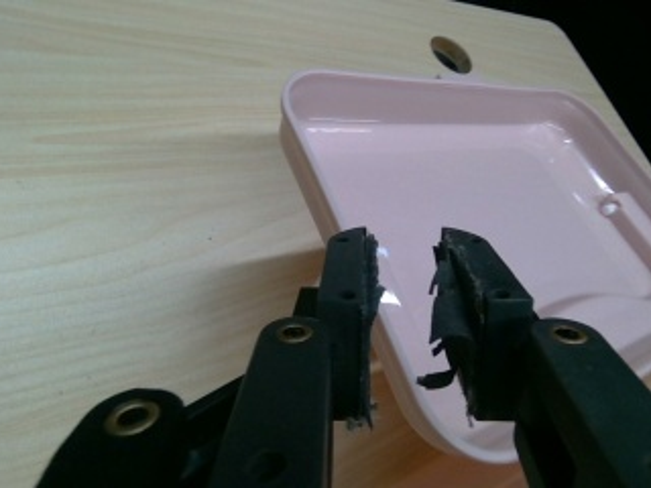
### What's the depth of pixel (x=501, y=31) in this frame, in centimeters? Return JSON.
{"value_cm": 49.6}

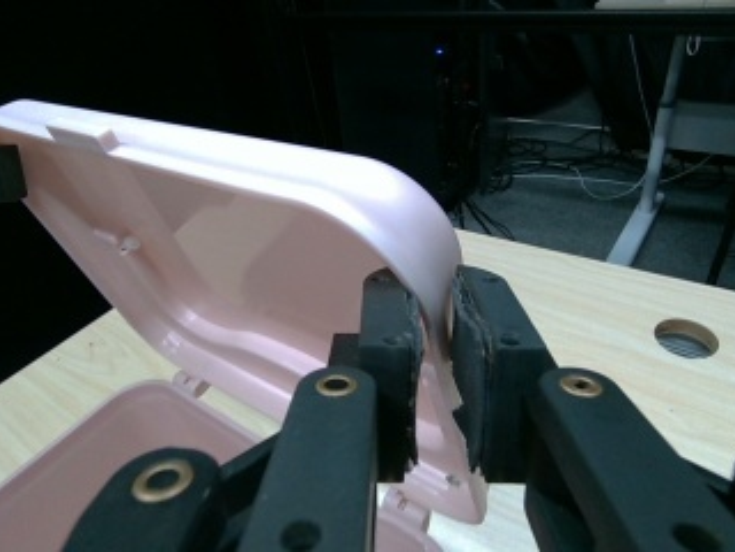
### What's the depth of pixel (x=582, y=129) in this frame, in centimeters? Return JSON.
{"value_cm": 215.1}

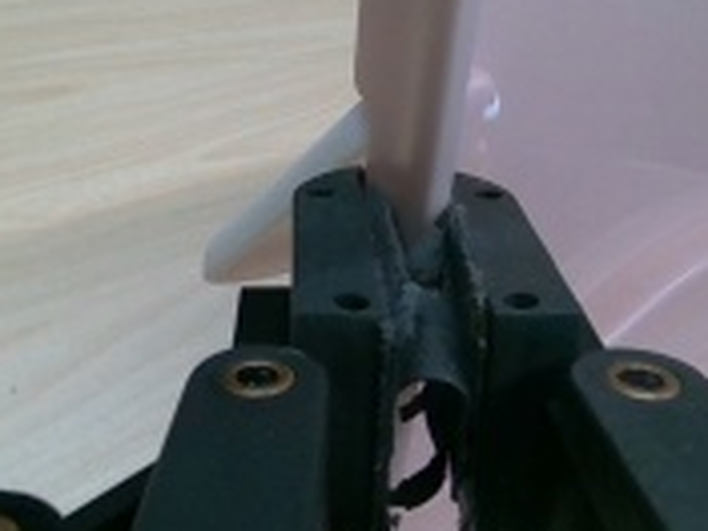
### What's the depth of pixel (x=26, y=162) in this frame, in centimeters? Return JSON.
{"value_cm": 34.1}

